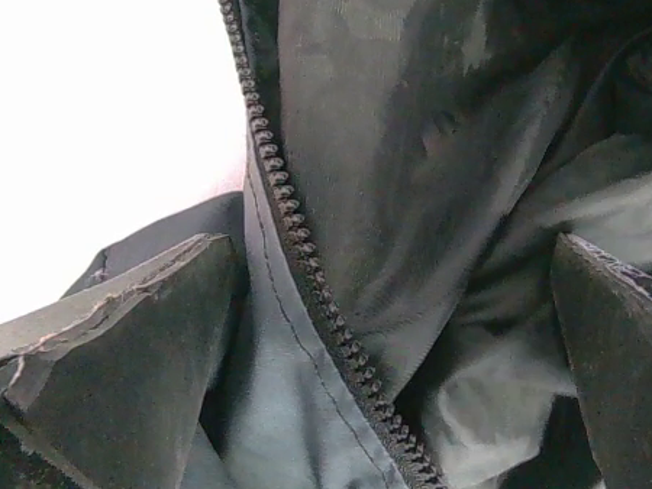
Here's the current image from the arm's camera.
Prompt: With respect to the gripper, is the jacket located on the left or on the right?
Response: Right.

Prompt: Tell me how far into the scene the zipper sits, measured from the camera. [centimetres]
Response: Approx. 12.0 centimeters.

